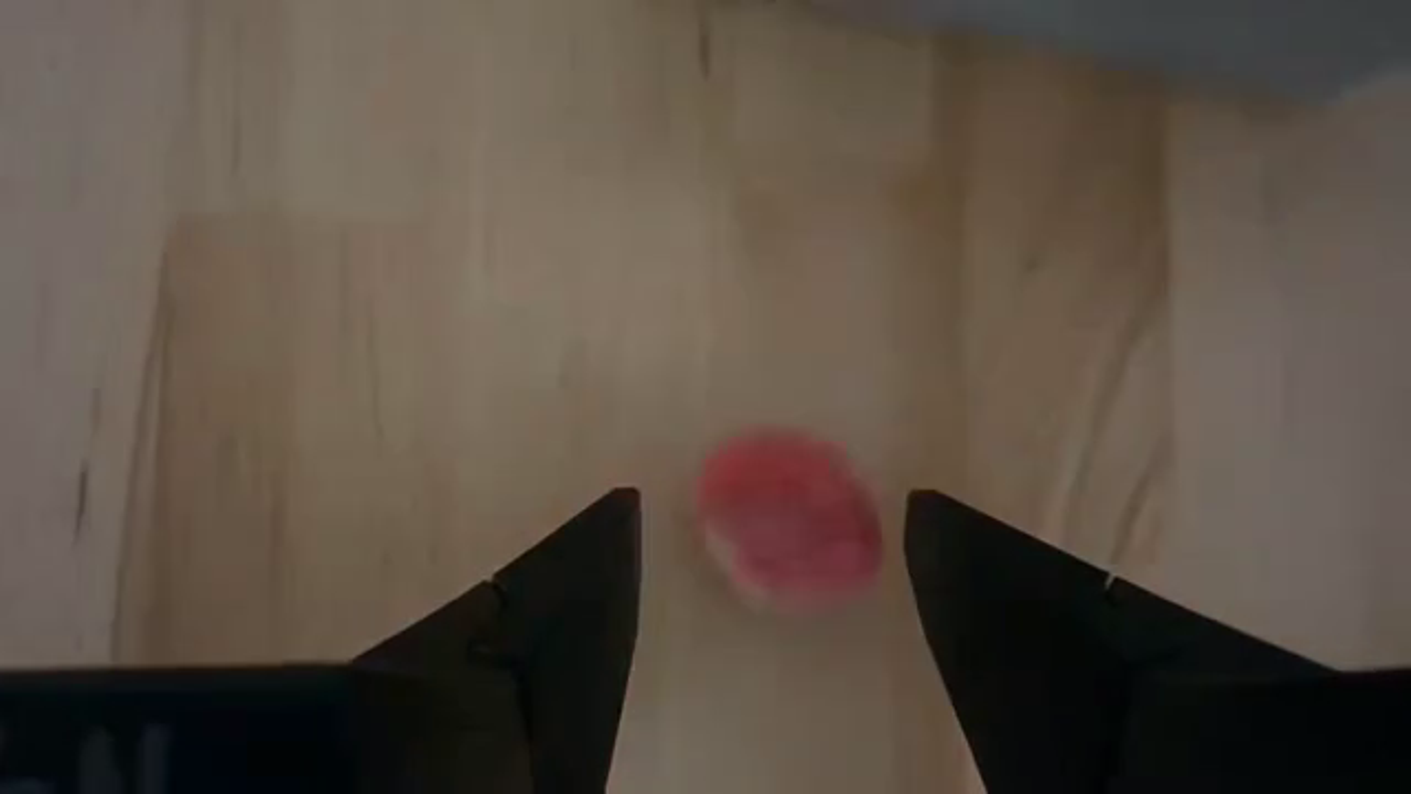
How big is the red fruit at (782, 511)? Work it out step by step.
Physical size ~ 3.5 cm
Endpoints: (745, 436), (829, 603)
Apparent size = sqrt((829 - 745)**2 + (603 - 436)**2) = 187 px
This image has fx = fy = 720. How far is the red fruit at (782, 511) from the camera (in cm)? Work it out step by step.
Distance = focal length * physical size / apparent size = 720 * 3.5 / 187 = 13.5 cm
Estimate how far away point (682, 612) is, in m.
0.129
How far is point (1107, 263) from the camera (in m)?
0.150
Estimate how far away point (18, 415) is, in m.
0.112
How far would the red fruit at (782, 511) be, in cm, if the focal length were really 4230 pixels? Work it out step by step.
Distance = focal length * physical size / apparent size = 4230 * 3.5 / 187 = 79.2 cm
